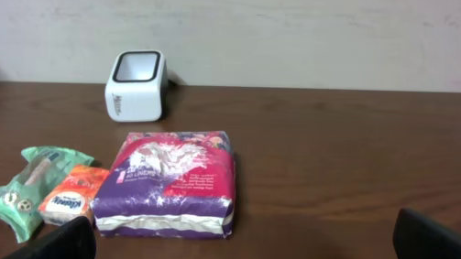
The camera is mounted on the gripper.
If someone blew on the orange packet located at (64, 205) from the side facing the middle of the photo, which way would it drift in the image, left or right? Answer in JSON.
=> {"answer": "left"}
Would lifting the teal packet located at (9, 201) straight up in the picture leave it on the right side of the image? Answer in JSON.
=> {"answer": "no"}
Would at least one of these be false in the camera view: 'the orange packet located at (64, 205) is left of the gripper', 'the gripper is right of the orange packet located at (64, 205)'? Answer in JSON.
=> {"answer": "no"}
